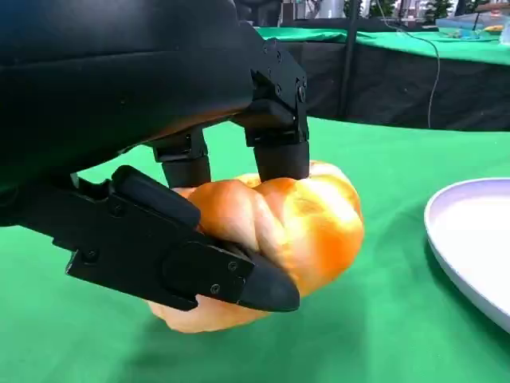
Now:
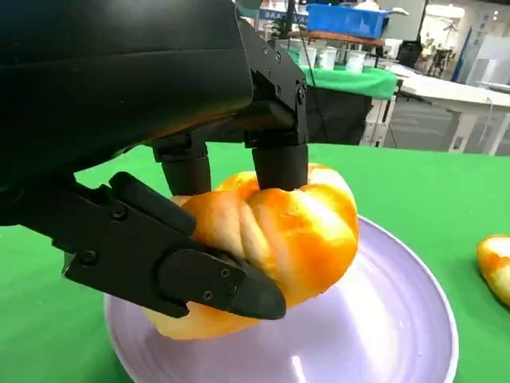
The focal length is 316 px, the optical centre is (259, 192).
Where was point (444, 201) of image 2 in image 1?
out of view
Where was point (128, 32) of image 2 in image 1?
on the gripper
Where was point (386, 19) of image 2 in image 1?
out of view
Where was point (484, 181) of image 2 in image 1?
out of view
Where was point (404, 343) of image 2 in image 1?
out of view
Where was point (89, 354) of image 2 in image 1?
[422, 297]
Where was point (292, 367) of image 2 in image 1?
out of view
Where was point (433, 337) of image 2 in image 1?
out of view
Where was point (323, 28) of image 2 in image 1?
out of view
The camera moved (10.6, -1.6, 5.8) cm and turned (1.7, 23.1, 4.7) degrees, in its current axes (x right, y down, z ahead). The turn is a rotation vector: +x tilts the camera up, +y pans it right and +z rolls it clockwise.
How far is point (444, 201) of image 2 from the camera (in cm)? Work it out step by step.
In image 1: out of view, so can't triangulate
Depth ≈ 36.3 cm
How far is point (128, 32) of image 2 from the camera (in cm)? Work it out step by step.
In image 1: it moves with the camera, so can't triangulate
Depth ≈ 6.1 cm
